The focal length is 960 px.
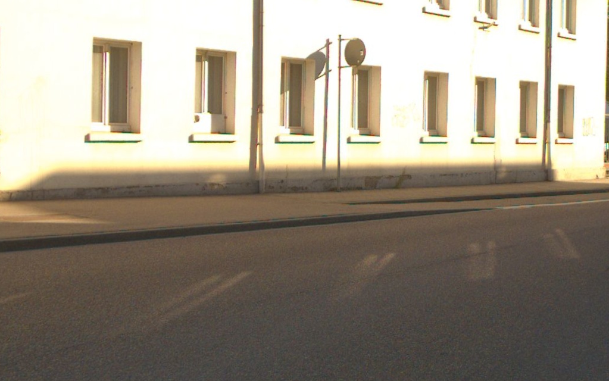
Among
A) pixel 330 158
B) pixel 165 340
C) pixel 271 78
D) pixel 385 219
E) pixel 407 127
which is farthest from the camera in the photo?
pixel 407 127

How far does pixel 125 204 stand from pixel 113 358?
378 inches

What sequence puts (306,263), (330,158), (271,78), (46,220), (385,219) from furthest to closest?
(330,158), (271,78), (385,219), (46,220), (306,263)

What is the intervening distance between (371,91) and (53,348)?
52.7 ft

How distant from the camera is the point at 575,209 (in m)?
18.3

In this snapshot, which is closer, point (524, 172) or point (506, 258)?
point (506, 258)

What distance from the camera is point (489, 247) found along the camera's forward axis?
12.7 metres

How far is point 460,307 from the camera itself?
8471 mm

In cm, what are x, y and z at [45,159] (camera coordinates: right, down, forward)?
(-415, -49, 1594)

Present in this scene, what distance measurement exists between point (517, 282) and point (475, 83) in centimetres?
1524

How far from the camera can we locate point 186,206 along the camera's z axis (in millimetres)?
15999

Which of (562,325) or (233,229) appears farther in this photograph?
(233,229)

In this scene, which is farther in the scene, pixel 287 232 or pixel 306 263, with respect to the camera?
pixel 287 232

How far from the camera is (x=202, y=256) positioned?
1126 cm

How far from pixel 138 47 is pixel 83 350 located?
11300 millimetres

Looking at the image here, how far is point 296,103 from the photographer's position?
20.8m

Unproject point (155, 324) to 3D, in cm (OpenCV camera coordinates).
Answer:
(-112, 96, 752)

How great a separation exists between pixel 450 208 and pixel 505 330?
10067 millimetres

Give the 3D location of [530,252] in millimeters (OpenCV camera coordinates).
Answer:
(2922, 769, 12297)

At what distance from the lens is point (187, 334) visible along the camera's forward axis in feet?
23.6

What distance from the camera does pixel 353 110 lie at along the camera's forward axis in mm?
21285

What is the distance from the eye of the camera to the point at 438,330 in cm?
753

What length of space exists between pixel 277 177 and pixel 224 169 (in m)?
1.42
